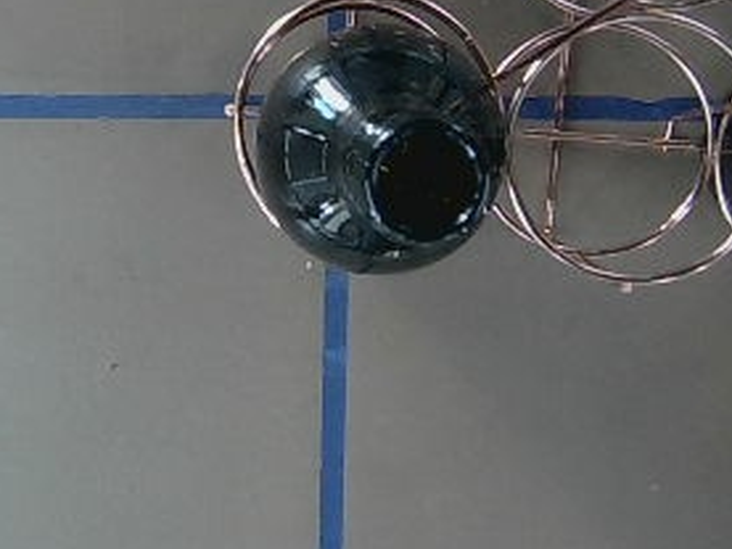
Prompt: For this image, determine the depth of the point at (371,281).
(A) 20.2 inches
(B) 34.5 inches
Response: (A)

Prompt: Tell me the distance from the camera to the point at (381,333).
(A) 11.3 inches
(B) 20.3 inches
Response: (B)

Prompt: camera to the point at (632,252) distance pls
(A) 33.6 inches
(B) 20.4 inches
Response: (B)

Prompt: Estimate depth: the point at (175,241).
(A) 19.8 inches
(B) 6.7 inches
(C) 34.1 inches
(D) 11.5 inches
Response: (A)

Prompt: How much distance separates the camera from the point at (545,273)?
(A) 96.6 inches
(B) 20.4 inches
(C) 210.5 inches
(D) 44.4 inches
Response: (B)

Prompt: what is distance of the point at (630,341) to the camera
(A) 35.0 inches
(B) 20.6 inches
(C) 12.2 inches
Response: (B)

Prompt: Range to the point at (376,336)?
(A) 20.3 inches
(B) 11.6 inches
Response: (A)

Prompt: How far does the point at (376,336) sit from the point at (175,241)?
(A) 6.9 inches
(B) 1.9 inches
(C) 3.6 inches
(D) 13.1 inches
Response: (C)

